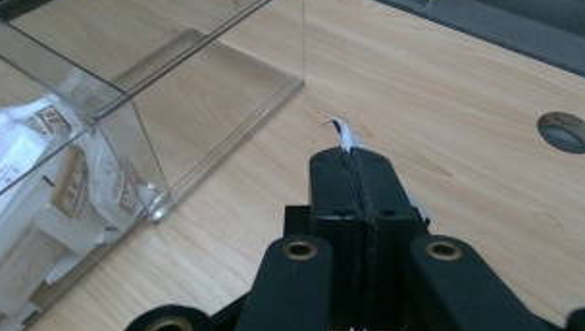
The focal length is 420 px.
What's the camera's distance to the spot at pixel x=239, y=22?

10.8 in

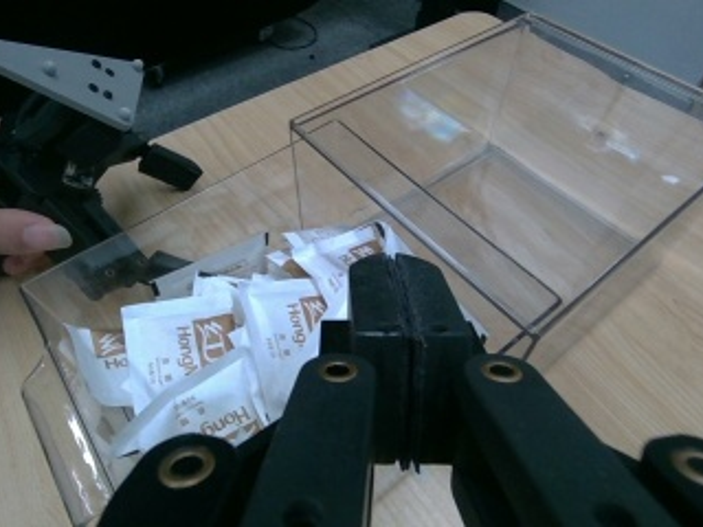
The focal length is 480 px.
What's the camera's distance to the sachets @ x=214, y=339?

8.6 in

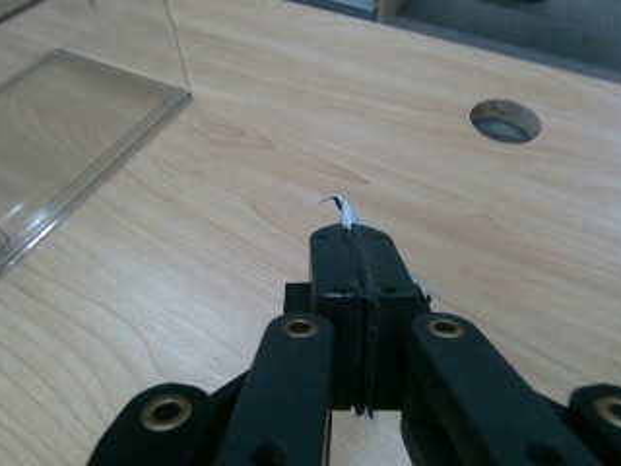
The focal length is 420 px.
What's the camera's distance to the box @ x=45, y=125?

9.1 in

